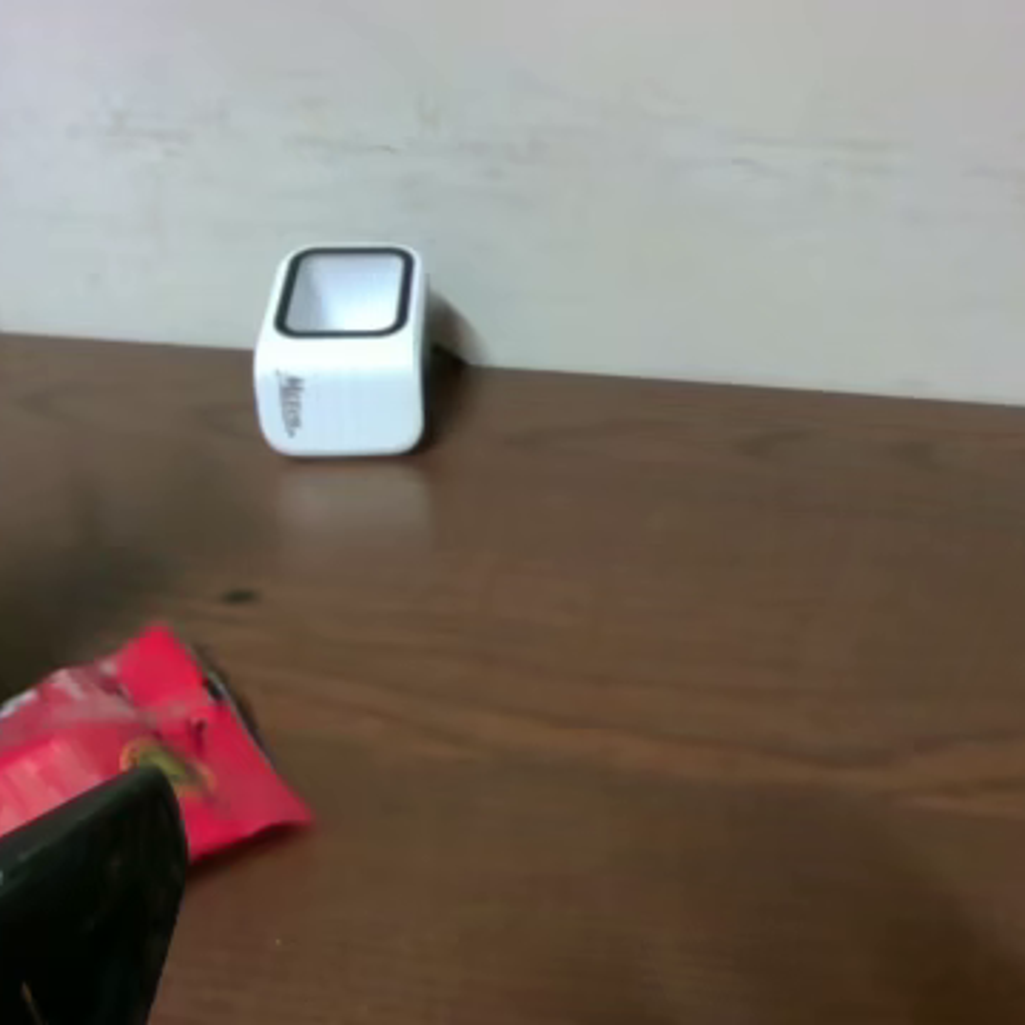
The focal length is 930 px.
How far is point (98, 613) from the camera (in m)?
0.387
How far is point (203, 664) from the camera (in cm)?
36.0
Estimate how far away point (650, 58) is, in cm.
51.6
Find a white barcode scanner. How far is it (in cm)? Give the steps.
Position in the image: (340, 351)
Edges: (257, 350), (425, 350)
Apparent size = 425 - 257 = 168 px
Actual size ≈ 8.6 cm
Distance from the camera = focal length · actual size / apparent size = 930 · 8.6 / 168 = 47.6 cm
